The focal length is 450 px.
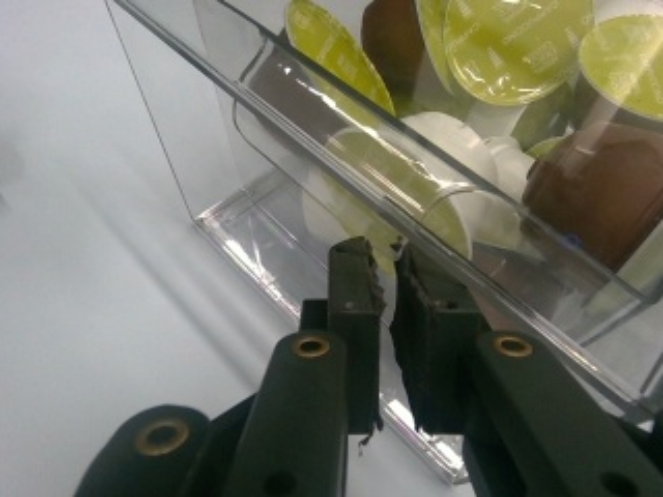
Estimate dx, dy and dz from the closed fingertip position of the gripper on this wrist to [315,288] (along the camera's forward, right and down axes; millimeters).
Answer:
(82, -18, 11)

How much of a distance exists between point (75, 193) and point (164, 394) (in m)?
0.114

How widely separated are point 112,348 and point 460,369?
0.496 ft

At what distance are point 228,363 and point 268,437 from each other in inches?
5.08

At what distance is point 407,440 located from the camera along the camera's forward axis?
0.533 feet

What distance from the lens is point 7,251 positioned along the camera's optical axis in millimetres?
203

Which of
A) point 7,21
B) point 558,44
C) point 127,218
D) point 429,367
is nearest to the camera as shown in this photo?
point 429,367

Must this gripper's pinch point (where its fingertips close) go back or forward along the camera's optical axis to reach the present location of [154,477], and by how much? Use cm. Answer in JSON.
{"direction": "back", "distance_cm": 6.1}

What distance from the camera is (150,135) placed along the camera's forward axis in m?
0.244

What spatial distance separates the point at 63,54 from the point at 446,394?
1.017 feet

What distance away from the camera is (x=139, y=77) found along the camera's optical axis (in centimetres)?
14.3

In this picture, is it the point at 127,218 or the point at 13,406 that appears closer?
the point at 13,406

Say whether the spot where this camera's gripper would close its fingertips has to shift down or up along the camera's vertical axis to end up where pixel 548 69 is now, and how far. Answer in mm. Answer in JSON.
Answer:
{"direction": "up", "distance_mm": 70}

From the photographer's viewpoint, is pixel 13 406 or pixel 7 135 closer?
pixel 13 406

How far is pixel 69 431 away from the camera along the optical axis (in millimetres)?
163

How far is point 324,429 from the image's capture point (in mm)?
55

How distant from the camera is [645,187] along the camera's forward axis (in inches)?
4.05

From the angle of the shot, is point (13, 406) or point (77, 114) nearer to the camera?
point (13, 406)

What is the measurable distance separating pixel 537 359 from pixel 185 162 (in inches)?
6.10

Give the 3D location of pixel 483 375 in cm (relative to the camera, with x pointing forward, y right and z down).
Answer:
(6.7, 2.3, 1.9)

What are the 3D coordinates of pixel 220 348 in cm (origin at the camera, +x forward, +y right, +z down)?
(18.0, -4.4, 4.0)

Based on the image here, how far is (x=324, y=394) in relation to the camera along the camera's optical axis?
0.202 ft

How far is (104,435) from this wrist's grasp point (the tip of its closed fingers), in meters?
0.122

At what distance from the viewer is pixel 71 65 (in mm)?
274

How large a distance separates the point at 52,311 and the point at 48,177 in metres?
0.077

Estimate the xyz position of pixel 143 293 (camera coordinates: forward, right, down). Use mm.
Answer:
(193, -79, 19)

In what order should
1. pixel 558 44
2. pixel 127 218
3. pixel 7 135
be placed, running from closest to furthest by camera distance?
1. pixel 558 44
2. pixel 127 218
3. pixel 7 135
